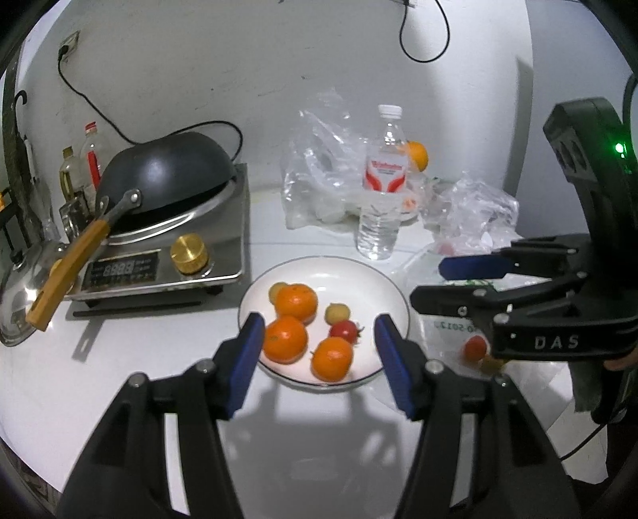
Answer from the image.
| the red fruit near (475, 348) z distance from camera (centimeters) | 20.6 |
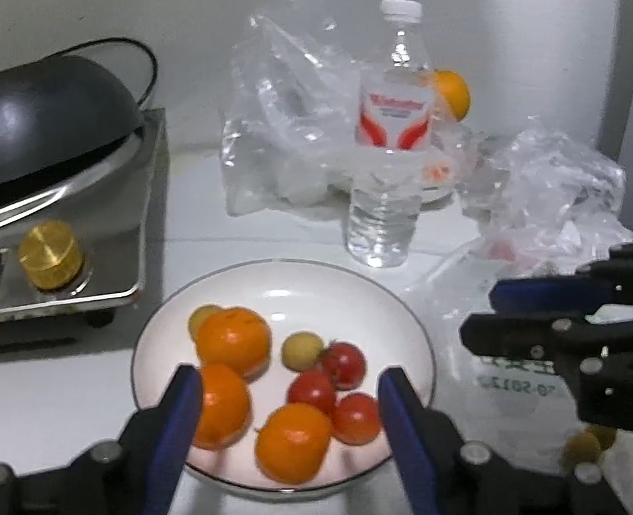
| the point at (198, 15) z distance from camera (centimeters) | 49.4 |
